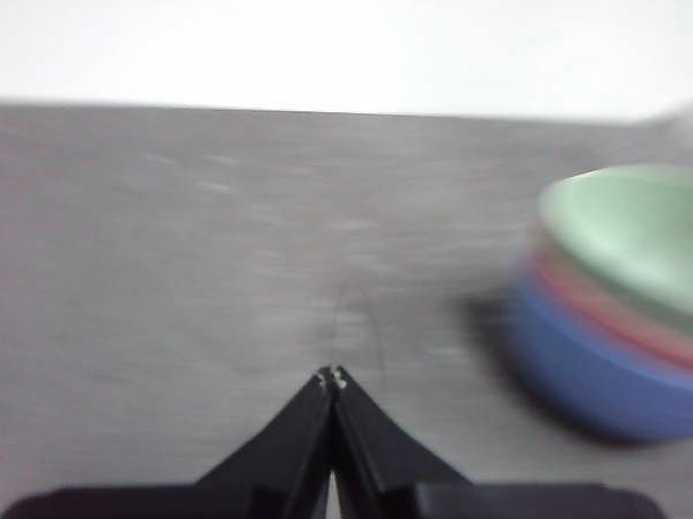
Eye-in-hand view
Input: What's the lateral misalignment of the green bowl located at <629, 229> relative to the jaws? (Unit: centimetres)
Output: Right by 19.5 cm.
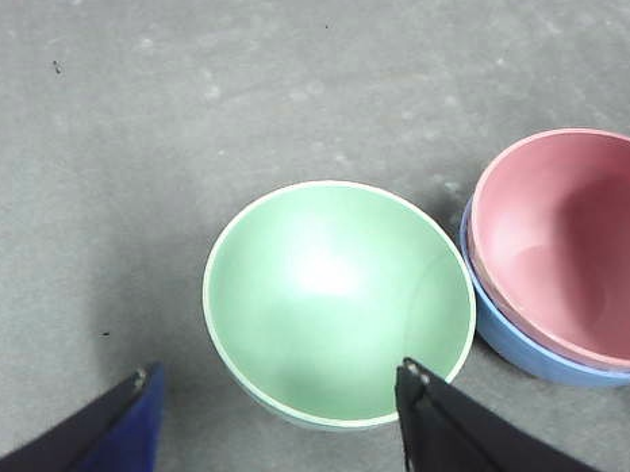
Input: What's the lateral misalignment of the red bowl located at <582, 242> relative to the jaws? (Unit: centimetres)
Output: Right by 20.6 cm.
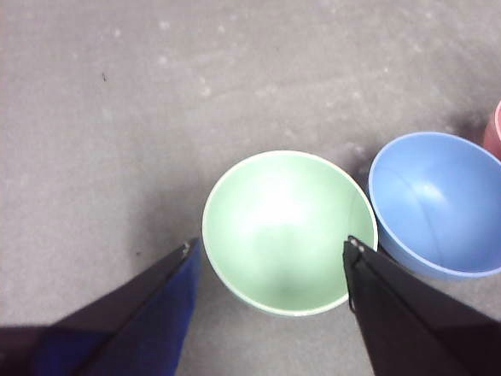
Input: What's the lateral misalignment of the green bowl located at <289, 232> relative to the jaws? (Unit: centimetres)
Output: Right by 1.8 cm.
